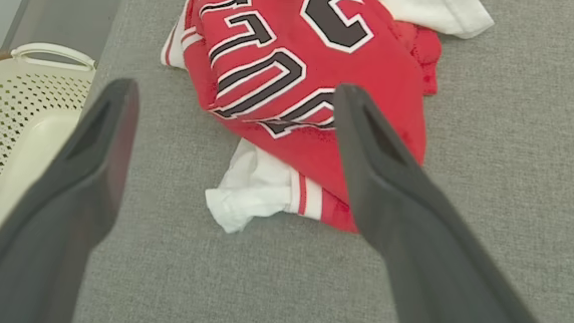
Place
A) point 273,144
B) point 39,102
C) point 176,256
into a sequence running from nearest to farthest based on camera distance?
1. point 273,144
2. point 176,256
3. point 39,102

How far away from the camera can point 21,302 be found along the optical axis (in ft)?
0.204

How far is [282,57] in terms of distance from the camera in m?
0.245

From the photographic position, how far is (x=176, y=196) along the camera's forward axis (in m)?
0.321

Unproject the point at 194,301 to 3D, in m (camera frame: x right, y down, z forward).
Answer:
(-0.055, 0.082, 0.302)

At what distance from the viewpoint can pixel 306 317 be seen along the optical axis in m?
0.298

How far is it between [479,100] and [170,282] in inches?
8.91

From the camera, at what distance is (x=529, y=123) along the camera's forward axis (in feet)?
1.072

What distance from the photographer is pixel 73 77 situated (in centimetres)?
62.1

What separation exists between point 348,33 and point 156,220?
0.557 feet

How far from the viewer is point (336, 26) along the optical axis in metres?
0.247

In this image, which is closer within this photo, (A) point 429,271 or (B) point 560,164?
(A) point 429,271

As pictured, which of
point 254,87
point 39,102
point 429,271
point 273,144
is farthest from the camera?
point 39,102

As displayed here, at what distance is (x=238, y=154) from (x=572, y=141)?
205 mm

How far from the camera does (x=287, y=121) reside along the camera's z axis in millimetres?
262

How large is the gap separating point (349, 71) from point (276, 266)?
126 mm

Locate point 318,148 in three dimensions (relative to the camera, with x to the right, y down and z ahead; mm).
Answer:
(17, -8, 271)

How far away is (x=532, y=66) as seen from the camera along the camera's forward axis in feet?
1.112

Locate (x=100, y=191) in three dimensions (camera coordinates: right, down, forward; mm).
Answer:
(-31, 5, 80)

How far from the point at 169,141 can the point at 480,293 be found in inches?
11.25

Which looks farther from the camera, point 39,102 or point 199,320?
point 39,102

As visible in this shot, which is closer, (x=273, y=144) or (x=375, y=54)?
(x=375, y=54)
